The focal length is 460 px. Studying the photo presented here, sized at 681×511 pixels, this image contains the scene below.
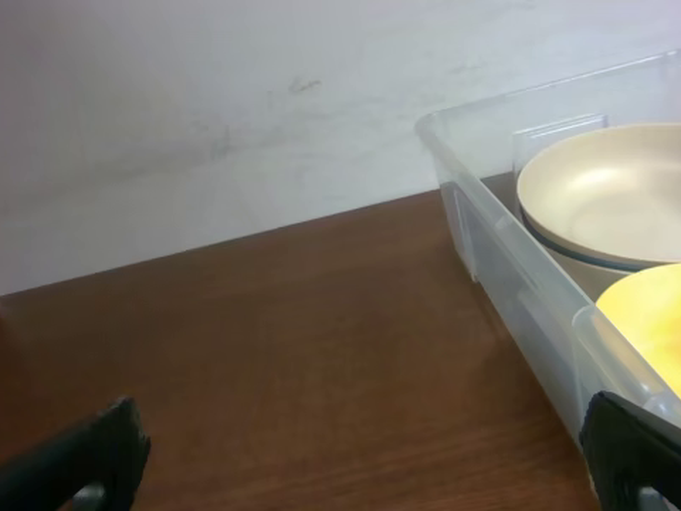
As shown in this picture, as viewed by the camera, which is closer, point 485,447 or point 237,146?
point 485,447

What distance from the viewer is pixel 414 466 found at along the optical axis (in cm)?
27.8

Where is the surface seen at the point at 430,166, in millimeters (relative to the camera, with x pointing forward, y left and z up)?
(611, -121, 118)

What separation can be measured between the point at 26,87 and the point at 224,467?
0.510 meters

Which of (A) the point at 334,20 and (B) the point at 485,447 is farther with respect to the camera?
(A) the point at 334,20

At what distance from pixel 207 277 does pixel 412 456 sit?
1.201 ft

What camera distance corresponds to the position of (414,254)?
48.9 cm

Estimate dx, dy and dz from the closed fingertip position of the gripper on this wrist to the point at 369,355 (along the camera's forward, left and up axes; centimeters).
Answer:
(27.9, -1.9, -4.7)

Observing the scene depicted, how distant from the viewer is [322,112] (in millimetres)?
579

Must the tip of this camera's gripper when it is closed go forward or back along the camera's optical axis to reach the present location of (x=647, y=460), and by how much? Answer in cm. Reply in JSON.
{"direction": "back", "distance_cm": 2.3}

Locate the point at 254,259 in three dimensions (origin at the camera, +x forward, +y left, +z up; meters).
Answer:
(0.580, 0.105, -0.004)

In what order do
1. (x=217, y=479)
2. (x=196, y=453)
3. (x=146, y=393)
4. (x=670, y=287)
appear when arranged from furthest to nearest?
(x=146, y=393) > (x=196, y=453) > (x=217, y=479) > (x=670, y=287)

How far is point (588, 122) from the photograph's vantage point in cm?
43.2

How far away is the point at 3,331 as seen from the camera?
1.942 ft

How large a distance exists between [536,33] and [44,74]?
583mm

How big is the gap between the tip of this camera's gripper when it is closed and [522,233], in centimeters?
15.0

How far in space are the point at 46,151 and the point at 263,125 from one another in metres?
0.273

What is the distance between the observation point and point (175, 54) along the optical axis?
1.792 feet

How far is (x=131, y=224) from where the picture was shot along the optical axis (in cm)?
64.3

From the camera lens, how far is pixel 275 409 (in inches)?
13.85

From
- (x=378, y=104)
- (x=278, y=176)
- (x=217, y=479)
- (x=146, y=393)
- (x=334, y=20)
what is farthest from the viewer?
(x=278, y=176)

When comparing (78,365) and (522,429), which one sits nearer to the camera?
(522,429)

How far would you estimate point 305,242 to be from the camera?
1.923ft

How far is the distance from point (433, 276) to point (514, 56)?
30.9cm

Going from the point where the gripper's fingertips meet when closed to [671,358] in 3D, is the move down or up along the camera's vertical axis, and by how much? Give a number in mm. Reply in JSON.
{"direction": "down", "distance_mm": 28}

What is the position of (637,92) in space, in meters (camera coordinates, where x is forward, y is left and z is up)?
(0.423, -0.286, 0.157)

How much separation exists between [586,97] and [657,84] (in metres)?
0.070
